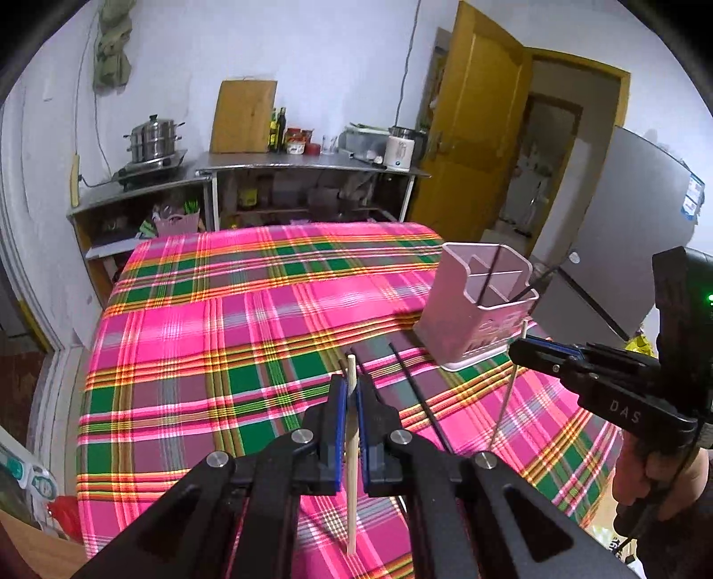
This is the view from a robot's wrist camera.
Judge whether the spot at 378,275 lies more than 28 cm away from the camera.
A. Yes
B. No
A
